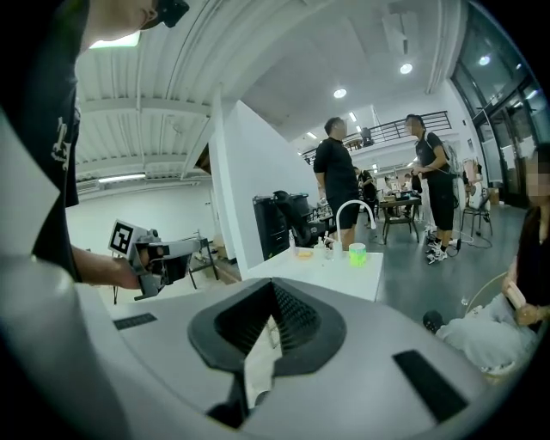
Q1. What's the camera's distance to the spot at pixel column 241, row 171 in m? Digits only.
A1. 1.39

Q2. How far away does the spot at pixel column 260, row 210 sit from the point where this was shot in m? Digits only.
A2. 1.84

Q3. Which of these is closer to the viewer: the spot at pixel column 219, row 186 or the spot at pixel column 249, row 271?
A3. spot at pixel column 249, row 271

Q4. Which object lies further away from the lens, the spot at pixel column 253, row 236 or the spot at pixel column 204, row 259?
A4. spot at pixel column 204, row 259

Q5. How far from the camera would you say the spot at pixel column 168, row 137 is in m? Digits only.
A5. 1.90

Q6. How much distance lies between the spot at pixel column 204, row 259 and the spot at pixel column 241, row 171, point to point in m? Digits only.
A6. 2.12

